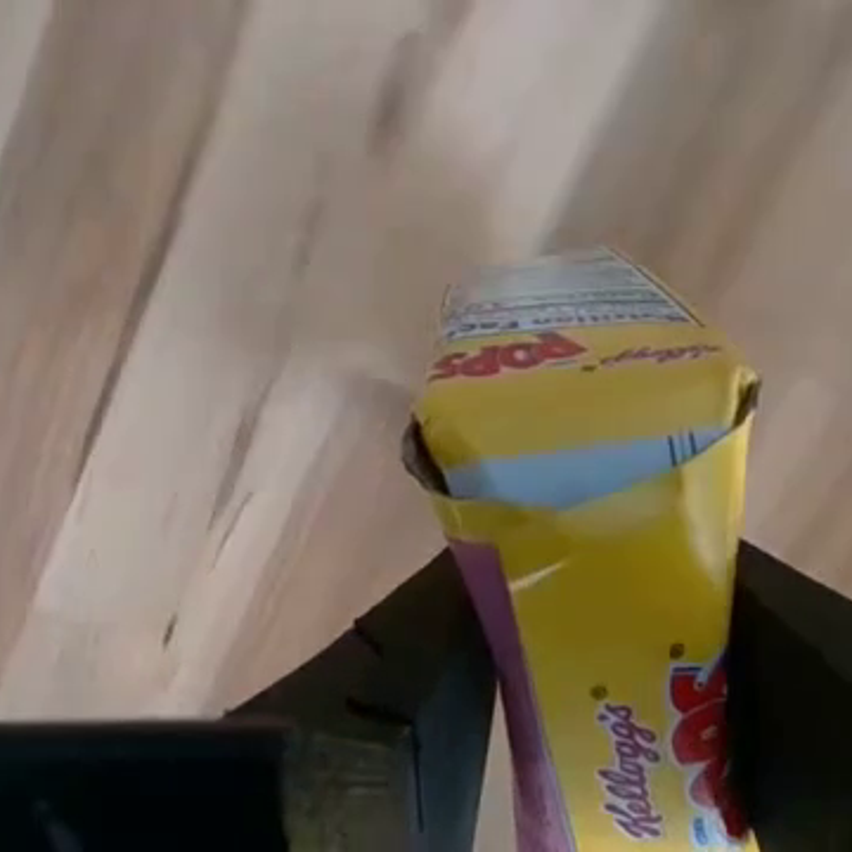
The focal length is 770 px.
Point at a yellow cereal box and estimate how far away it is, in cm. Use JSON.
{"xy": [590, 545], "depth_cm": 7.2}
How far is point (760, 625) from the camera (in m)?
0.08
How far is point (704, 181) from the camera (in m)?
0.22
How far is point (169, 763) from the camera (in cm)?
3.5
